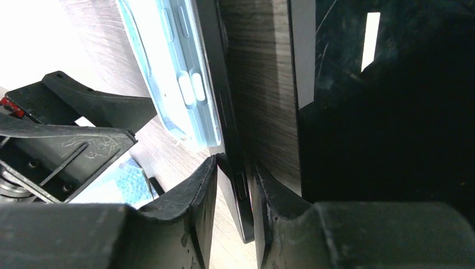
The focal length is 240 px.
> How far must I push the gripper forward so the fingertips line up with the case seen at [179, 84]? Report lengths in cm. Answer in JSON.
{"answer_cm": 4.2}
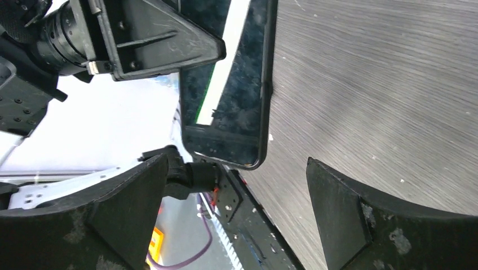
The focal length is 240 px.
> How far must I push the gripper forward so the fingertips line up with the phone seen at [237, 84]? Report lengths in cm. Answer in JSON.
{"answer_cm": 5.4}
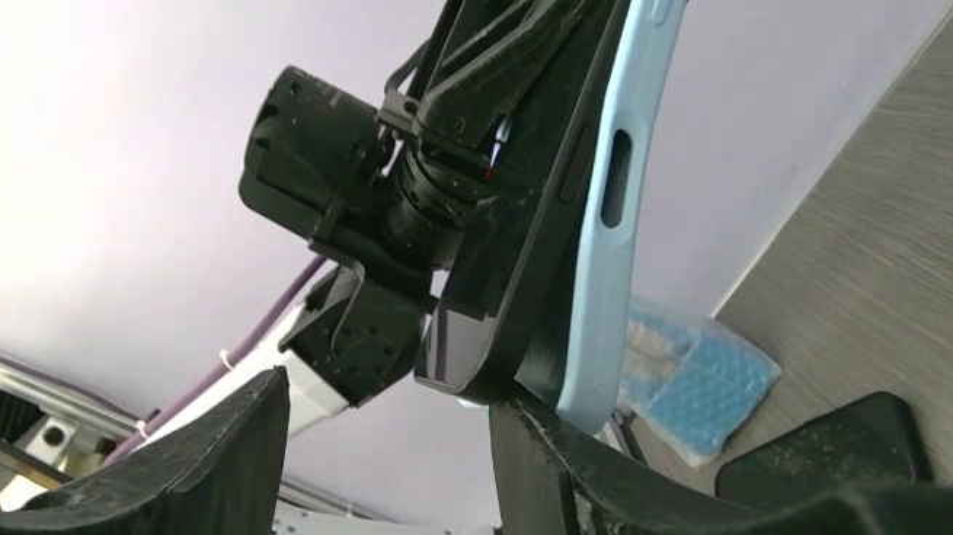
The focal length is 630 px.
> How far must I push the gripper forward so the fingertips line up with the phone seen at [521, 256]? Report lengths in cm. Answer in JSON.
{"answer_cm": 1.1}
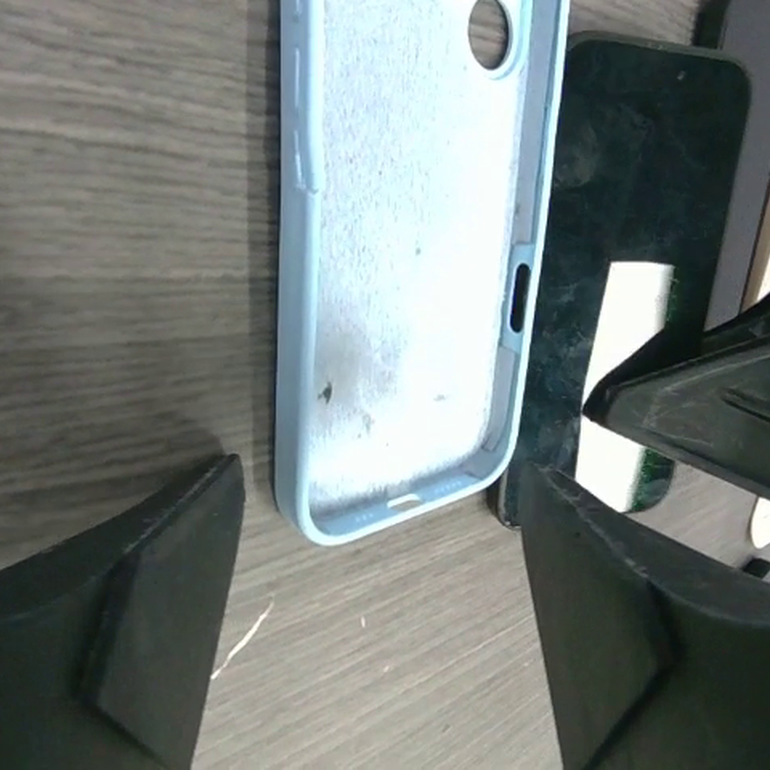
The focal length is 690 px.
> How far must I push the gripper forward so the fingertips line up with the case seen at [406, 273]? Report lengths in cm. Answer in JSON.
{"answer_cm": 4.5}
